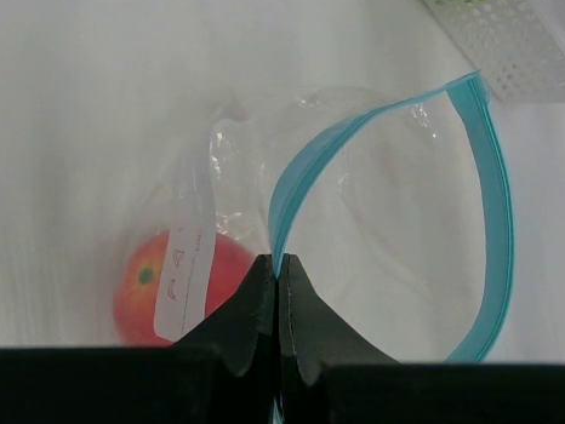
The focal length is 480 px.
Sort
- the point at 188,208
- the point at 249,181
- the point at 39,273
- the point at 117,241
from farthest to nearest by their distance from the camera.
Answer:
the point at 249,181, the point at 188,208, the point at 117,241, the point at 39,273

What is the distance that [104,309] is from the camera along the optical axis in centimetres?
26.9

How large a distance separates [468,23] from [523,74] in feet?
0.22

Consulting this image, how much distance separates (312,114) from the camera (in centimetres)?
35.6

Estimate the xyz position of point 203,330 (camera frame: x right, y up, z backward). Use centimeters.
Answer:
(-1.5, -2.2, -8.8)

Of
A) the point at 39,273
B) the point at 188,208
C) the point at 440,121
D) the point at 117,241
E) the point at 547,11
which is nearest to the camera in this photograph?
the point at 39,273

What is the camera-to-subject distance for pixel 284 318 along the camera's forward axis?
0.308 feet

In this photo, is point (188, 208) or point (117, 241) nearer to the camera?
point (117, 241)

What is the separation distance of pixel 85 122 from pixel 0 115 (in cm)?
4.4

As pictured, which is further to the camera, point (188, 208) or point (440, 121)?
point (440, 121)

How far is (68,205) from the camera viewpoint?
0.868 feet

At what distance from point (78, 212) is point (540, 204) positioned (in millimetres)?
448

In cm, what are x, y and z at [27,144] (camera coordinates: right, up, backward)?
(-14.1, 3.7, -25.7)

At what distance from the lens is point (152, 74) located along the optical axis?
0.30 metres

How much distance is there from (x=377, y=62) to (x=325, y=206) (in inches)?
5.44

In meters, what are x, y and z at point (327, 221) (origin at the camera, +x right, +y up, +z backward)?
(0.034, -0.007, -0.354)

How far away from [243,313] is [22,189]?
20.9 cm

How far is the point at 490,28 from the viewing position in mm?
402

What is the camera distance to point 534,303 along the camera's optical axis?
472 millimetres

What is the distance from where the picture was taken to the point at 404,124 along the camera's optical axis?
1.330 feet

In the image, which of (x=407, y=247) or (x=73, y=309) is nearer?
(x=73, y=309)

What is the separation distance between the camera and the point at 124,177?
28.2 centimetres

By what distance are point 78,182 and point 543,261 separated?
449 millimetres
